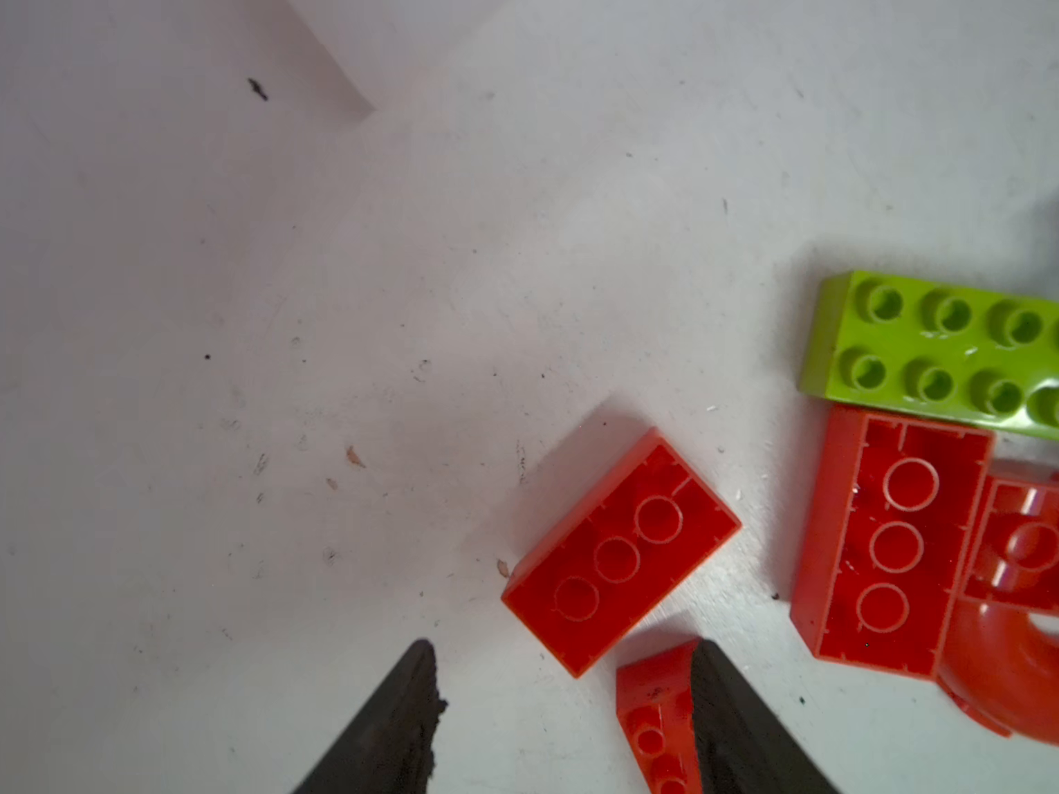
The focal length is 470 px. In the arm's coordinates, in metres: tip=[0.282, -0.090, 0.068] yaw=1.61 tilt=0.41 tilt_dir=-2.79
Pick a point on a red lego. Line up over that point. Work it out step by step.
Red lego: at (645, 528)
Where the gripper would land: (578, 584)
Gap right in the image ≈ 0.019 m
Gap up in the image ≈ 0.015 m
Image right, in the arm's axes = (cos(yaw), sin(yaw)) = (cos(1.61), sin(1.61)) = (-0.039, 0.999)
Image up, in the arm's axes = (-sin(yaw), cos(yaw)) = (-0.999, -0.039)
Move = gap right × image right + gap up × image up = 0.019 × (-0.039, 0.999) + 0.015 × (-0.999, -0.039) = (-0.016, 0.018) m
New position = tip + move = (0.282, -0.090) + (-0.016, 0.018) = (0.266, -0.072) m
Distance to move = √((-0.016)² + 0.018²) = 0.024 m
Lined up before moving (within 0.02 m)? 0.024 ≥ 0.02, so no
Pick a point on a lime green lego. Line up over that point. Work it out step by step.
Lime green lego: at (986, 358)
Where the gripper would land: (578, 584)
Gap right in the image ≈ 0.102 m
Gap up in the image ≈ 0.059 m
Image right, in the arm's axes = (cos(yaw), sin(yaw)) = (cos(1.61), sin(1.61)) = (-0.039, 0.999)
Image up, in the arm's axes = (-sin(yaw), cos(yaw)) = (-0.999, -0.039)
Move = gap right × image right + gap up × image up = 0.102 × (-0.039, 0.999) + 0.059 × (-0.999, -0.039) = (-0.063, 0.100) m
New position = tip + move = (0.282, -0.090) + (-0.063, 0.100) = (0.219, 0.010) m
Distance to move = √((-0.063)² + 0.100²) = 0.118 m
Lined up before moving (within 0.02 m)? 0.118 ≥ 0.02, so no
